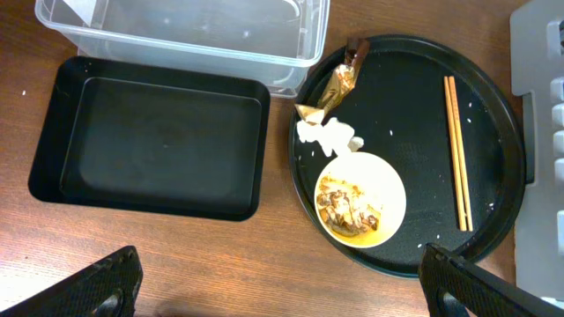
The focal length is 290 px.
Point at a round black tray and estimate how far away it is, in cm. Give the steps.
Pixel: (392, 108)
Edge pixels: (347, 97), (494, 246)
Size in pixels = √((494 - 347)² + (246 - 97)²) = 209 px
Actual size ≈ 30.3 cm
Depth = focal length × actual size / size in pixels = 290 × 30.3 / 209 = 42.0 cm
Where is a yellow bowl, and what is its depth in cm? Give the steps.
Pixel: (357, 167)
Edge pixels: (359, 152), (359, 247)
Size in pixels = 247 - 152 = 95 px
Actual size ≈ 12.3 cm
Depth = focal length × actual size / size in pixels = 290 × 12.3 / 95 = 37.5 cm
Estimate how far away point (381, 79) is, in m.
0.45
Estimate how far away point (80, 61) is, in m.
0.37
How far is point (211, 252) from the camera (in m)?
0.38
